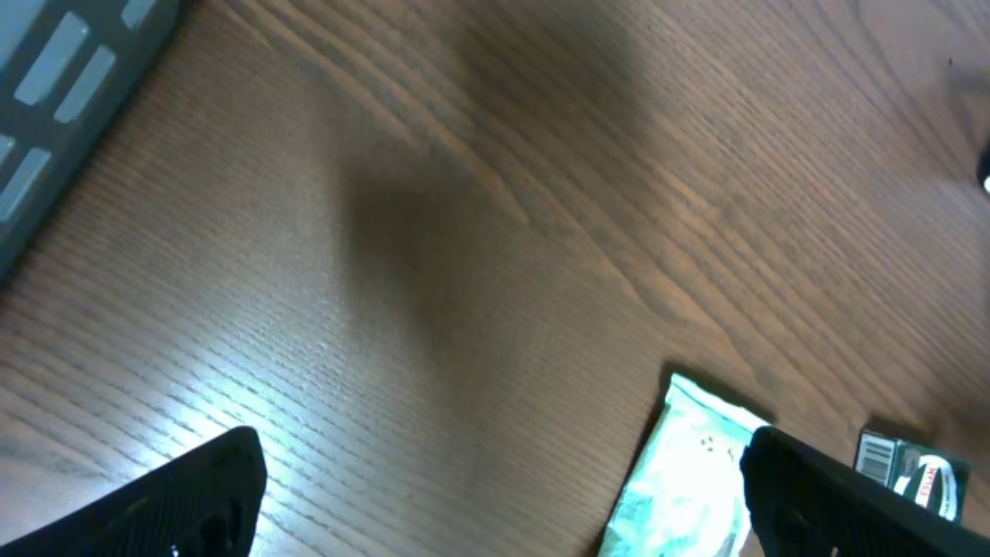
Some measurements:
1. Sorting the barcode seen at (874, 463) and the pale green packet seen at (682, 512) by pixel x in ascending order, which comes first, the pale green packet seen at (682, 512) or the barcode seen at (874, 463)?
the pale green packet
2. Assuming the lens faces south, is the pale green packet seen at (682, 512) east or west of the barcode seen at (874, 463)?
east
